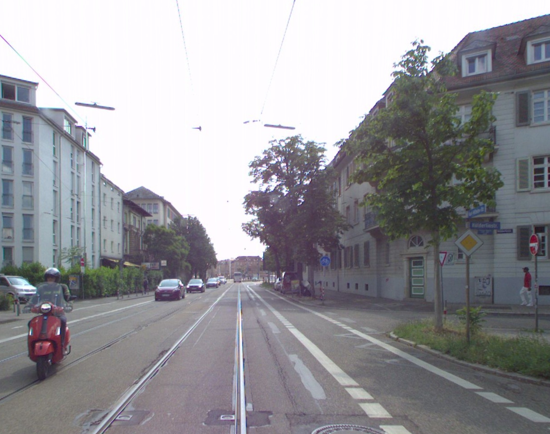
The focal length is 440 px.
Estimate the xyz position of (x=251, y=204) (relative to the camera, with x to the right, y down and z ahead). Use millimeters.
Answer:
(-2058, -917, 34742)

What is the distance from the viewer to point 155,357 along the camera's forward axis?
7904 mm

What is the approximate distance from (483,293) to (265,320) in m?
13.3

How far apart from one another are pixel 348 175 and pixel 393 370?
6.10 metres

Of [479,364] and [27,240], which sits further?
[27,240]

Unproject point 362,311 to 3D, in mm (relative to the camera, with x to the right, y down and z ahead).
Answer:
(3869, 4324, 19922)

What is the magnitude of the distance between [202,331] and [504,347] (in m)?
7.36

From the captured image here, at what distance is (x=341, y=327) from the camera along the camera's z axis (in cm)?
1300

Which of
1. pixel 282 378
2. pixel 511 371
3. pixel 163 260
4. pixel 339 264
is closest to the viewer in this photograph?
pixel 282 378

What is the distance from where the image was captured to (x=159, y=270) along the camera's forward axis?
61.0 meters

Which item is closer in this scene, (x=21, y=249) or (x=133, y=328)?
(x=133, y=328)

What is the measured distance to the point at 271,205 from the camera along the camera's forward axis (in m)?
32.6

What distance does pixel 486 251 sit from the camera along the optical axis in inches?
918

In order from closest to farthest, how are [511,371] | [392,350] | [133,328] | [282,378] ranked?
[282,378], [511,371], [392,350], [133,328]

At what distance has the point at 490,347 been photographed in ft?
27.0

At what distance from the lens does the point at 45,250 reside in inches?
1411

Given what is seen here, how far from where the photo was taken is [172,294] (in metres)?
28.6

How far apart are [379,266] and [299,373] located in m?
23.2

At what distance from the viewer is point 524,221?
74.3ft

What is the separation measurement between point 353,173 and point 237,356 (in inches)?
262

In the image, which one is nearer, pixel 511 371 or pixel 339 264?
pixel 511 371

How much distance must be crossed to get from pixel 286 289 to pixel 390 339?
2763 centimetres

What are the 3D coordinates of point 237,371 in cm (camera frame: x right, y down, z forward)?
(-64, 251, 688)
